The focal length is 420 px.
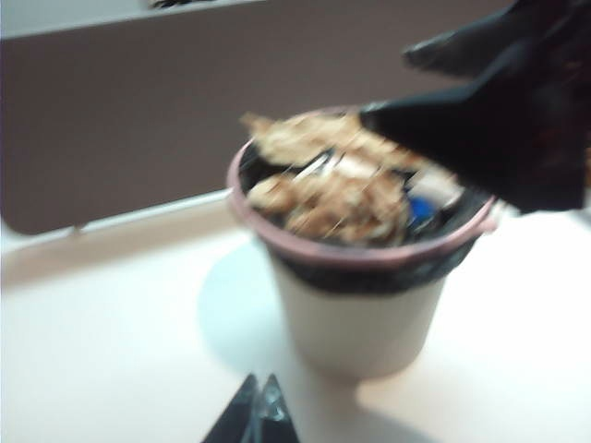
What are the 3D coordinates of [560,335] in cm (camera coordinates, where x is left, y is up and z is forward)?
(-33.4, -14.7, 54.7)

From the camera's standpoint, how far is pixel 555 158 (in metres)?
0.148

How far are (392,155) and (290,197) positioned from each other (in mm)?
118

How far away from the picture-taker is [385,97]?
0.770 metres

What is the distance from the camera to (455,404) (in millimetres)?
489

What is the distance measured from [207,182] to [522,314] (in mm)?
551

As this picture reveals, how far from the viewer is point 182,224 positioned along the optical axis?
772 mm

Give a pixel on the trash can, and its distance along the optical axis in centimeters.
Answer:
(355, 322), 41.1 centimeters

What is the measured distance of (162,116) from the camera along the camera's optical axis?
0.659m

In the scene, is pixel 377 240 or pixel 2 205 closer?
pixel 377 240

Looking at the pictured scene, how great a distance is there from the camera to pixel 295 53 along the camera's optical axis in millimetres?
662

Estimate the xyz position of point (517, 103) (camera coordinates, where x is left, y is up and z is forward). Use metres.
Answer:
(-0.078, 0.043, 0.153)

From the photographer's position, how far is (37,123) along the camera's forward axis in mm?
607

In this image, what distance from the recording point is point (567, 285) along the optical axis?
23.88 inches

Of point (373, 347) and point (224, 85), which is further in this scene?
point (224, 85)

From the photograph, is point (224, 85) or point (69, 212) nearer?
point (224, 85)

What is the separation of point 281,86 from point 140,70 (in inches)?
8.44

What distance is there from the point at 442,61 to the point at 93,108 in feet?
1.780
